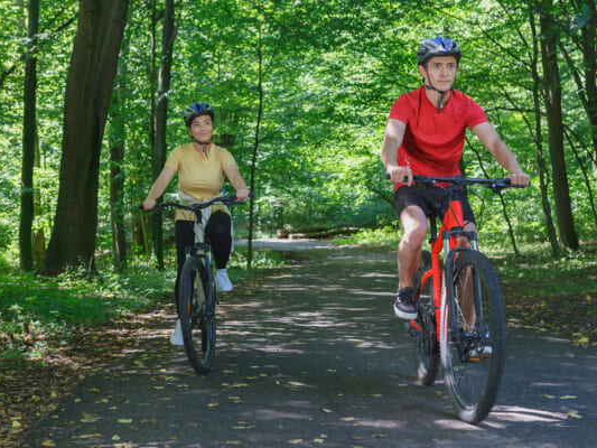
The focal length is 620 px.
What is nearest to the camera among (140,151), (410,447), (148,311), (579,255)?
(410,447)

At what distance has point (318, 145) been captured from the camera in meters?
19.3

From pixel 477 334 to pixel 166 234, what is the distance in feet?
67.9

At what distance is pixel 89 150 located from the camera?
10.7m

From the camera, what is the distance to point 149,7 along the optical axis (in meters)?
16.5

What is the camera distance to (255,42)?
1661 cm

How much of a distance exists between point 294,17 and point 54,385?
12.4 meters

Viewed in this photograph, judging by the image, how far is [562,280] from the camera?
11.6 metres

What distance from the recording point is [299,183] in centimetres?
2138

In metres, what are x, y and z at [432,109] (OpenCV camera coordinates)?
(0.95, -0.81, 4.35)

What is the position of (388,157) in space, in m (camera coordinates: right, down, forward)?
(0.60, -0.45, 4.13)

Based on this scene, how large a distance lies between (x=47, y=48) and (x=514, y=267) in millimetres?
11560

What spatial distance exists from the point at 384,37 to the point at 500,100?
491 cm

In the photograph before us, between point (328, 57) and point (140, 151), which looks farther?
point (328, 57)

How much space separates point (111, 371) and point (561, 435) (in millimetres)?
3662

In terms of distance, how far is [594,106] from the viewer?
15450 millimetres

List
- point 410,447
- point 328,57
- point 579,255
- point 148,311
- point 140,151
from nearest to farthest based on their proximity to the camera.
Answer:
point 410,447 < point 148,311 < point 579,255 < point 140,151 < point 328,57

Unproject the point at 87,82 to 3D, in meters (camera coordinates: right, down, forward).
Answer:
(-3.60, -2.42, 10.62)

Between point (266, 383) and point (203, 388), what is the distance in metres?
0.49

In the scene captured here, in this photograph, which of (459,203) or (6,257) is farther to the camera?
(6,257)

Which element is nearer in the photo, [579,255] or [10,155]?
[579,255]

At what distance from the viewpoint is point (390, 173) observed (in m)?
3.85

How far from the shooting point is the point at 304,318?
8359mm
